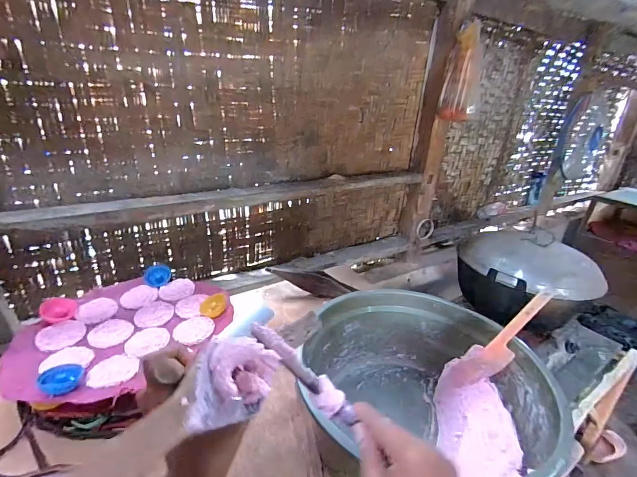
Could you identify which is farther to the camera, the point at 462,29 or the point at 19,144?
the point at 462,29

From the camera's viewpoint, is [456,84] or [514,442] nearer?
[514,442]

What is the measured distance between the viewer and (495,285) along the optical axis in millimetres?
1018

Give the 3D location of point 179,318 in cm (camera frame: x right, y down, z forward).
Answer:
(-30.2, 17.4, 72.8)

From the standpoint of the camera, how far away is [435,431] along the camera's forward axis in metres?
0.621

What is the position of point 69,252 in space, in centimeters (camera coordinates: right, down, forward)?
(-62.6, 3.4, 84.3)

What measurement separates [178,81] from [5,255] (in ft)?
1.896

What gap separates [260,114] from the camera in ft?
3.170

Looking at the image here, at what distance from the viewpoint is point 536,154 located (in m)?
1.686

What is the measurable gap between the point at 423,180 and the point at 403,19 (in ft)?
1.719

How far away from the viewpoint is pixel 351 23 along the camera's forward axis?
952 mm

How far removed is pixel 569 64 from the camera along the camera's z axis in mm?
1481

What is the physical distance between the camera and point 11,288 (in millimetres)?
800

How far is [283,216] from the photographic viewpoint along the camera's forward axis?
1.102 meters

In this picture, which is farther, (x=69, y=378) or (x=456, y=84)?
(x=456, y=84)

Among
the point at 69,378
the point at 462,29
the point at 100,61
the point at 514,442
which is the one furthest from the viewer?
the point at 462,29

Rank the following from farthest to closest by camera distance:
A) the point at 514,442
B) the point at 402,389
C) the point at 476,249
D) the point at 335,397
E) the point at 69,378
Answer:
the point at 476,249
the point at 402,389
the point at 69,378
the point at 514,442
the point at 335,397

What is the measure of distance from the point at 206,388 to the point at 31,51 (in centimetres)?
84.5

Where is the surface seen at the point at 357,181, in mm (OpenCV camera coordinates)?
(131, -191, 1123)

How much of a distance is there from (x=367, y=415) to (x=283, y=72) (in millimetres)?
914

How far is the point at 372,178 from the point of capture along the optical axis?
45.45 inches

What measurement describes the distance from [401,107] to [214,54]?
0.624 m

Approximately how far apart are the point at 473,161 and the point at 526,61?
1.359 feet
